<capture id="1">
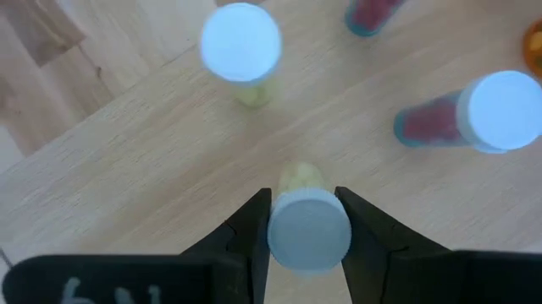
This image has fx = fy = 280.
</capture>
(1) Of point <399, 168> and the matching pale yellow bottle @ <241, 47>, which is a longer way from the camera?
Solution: Point <399, 168>
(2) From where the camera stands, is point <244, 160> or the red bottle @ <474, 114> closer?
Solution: The red bottle @ <474, 114>
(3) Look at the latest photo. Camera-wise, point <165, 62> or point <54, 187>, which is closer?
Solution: Point <54, 187>
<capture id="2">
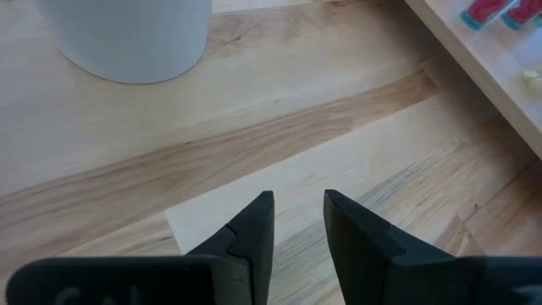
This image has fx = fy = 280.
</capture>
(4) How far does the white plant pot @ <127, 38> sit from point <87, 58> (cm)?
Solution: Approximately 3.2 centimetres
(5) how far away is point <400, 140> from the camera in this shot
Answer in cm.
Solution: Approximately 21.0 centimetres
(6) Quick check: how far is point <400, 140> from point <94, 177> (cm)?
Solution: Approximately 20.2 centimetres
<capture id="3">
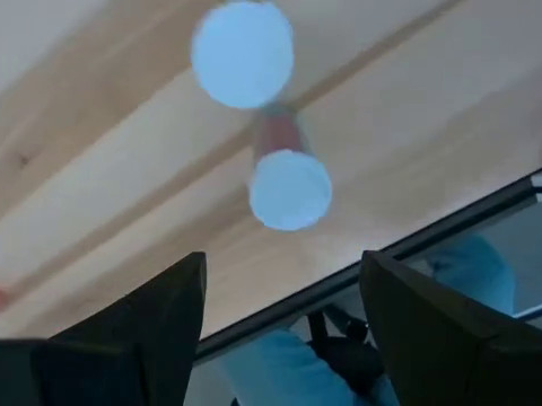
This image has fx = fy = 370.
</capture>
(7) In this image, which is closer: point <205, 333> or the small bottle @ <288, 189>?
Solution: The small bottle @ <288, 189>
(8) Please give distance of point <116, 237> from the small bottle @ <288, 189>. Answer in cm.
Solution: Approximately 12.8 centimetres
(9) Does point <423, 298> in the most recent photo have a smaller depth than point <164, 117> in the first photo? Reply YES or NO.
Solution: YES
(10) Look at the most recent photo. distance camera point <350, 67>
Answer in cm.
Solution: Approximately 15.7 centimetres
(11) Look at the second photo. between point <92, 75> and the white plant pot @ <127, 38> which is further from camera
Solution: Point <92, 75>
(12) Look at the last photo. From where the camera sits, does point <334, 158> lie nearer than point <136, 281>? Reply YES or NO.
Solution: YES
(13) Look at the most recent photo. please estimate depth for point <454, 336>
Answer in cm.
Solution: Approximately 6.5 centimetres
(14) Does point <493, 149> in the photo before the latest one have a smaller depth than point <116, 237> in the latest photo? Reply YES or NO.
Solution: NO
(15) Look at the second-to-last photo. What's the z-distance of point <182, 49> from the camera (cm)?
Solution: Approximately 15.7 centimetres
